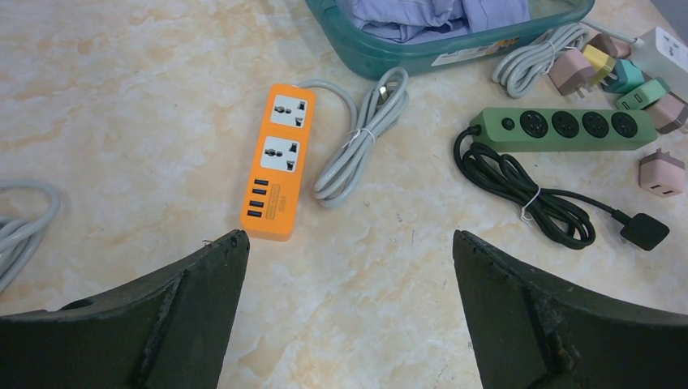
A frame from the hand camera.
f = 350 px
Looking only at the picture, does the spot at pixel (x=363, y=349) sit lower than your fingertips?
yes
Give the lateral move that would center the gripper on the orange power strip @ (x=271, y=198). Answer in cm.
left: 7.3
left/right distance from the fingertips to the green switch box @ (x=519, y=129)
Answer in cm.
right: 19.9
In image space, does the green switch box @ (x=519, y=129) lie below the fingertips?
no
